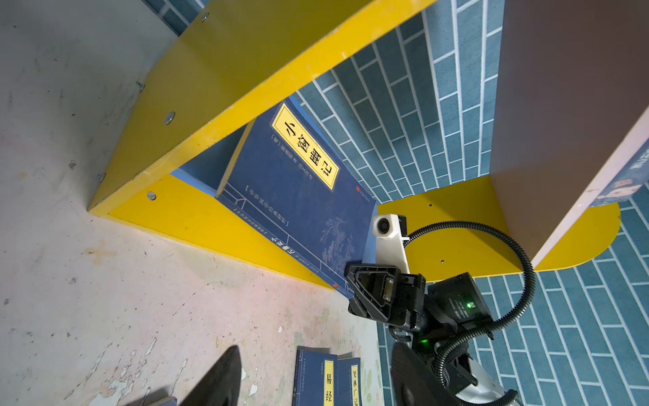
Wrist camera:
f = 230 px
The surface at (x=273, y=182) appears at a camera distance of 20.3 cm.
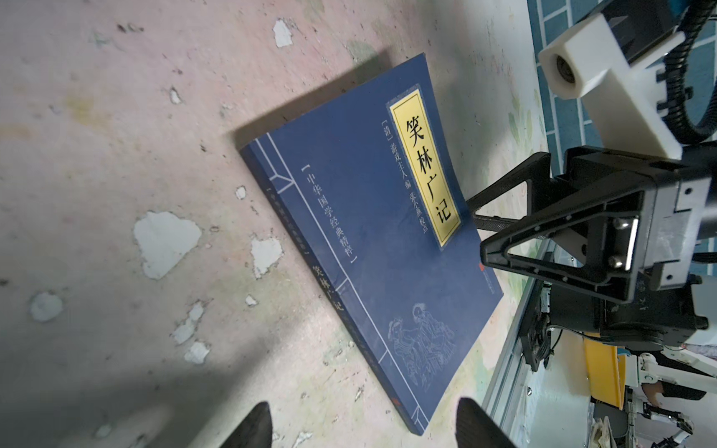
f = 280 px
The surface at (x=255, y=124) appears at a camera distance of 12.2 cm.
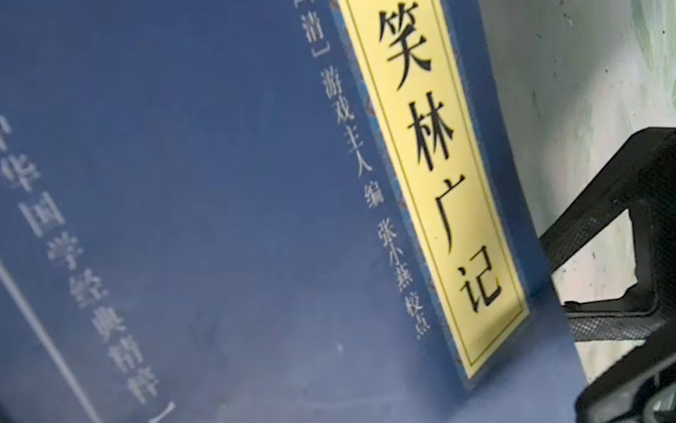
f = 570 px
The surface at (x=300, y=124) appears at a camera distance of 11.2 cm.
